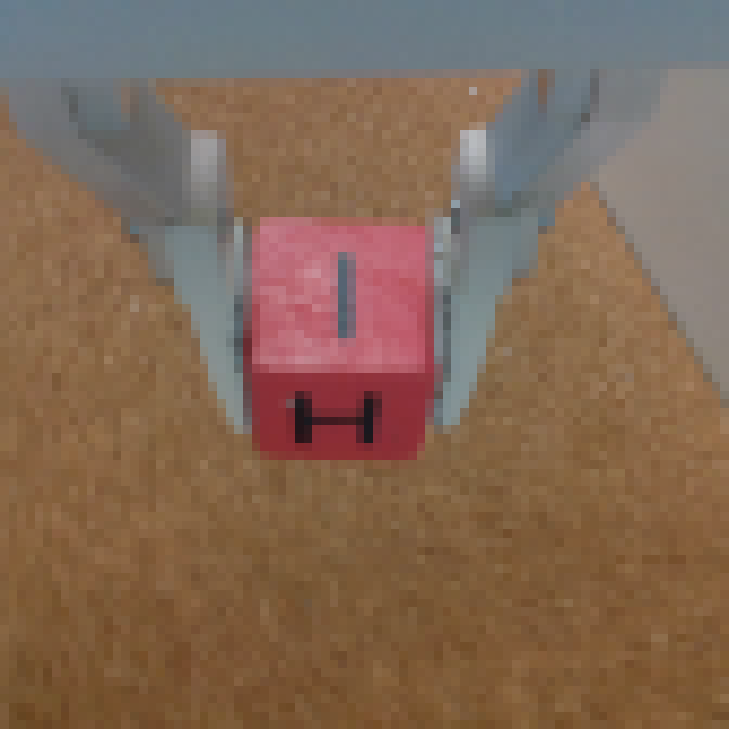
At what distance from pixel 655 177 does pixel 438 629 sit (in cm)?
28.0

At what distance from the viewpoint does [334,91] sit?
1.667ft

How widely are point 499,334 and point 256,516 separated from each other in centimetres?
14.0

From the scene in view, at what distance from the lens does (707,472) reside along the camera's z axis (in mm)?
373

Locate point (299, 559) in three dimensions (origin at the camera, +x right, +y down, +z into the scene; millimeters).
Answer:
(-27, 70, 328)

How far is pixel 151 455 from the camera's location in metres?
0.347

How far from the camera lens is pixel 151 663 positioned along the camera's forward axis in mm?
300

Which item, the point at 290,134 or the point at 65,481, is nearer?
the point at 65,481

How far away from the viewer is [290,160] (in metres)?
0.465

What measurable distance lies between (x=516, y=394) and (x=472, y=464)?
0.137ft

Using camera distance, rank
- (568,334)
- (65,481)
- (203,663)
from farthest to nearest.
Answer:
(568,334), (65,481), (203,663)

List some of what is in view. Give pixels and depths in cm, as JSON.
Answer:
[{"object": "table", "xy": [525, 568], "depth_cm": 33.7}]

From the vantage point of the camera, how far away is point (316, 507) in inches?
13.46

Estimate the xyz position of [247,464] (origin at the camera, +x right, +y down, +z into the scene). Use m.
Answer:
(-0.048, 0.038, 0.350)

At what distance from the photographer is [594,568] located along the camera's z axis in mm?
340

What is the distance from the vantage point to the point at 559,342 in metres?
0.408

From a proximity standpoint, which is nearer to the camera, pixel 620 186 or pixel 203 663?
pixel 203 663

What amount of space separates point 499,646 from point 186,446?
137 mm
